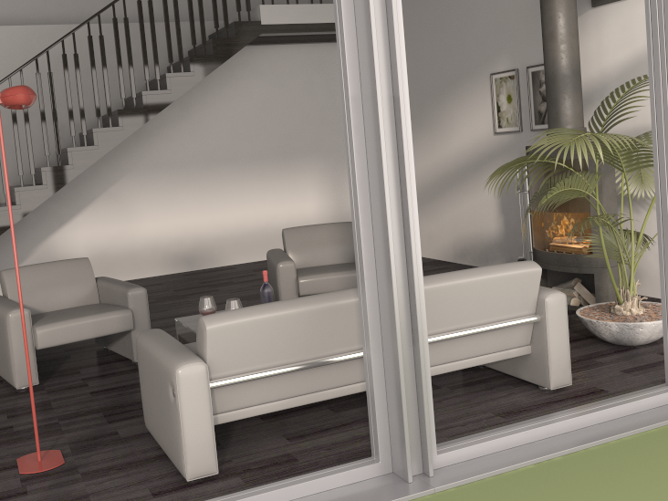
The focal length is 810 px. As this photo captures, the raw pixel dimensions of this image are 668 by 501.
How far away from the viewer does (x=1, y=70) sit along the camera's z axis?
343 inches

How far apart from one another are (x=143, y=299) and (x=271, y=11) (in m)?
4.58

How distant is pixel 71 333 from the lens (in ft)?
17.1

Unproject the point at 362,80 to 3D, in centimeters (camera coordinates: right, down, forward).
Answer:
(11, -68, 320)

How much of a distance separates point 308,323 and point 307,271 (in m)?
2.70

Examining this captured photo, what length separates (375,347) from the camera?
3344 millimetres

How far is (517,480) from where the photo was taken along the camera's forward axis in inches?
130

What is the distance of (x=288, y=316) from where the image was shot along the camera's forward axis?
361 centimetres

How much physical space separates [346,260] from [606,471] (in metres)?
3.75

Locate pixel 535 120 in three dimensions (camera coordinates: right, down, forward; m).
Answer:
(1.80, -1.17, 7.25)

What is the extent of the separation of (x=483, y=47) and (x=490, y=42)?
0.13 m

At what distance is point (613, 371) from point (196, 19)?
308 inches

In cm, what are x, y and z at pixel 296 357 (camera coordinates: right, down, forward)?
(-17, 49, 371)

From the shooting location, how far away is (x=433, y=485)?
3.28 metres

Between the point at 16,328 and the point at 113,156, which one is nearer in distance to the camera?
the point at 16,328

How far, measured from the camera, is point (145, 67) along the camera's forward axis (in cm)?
841

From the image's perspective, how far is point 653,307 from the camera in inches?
206

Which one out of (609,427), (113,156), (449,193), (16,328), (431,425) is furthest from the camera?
(113,156)

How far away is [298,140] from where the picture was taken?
33.7 feet

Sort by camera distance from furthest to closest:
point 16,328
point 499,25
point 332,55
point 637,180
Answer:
point 332,55
point 499,25
point 637,180
point 16,328

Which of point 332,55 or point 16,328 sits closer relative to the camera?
point 16,328

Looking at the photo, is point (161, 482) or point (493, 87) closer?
point (161, 482)

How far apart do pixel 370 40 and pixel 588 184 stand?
2.27 m
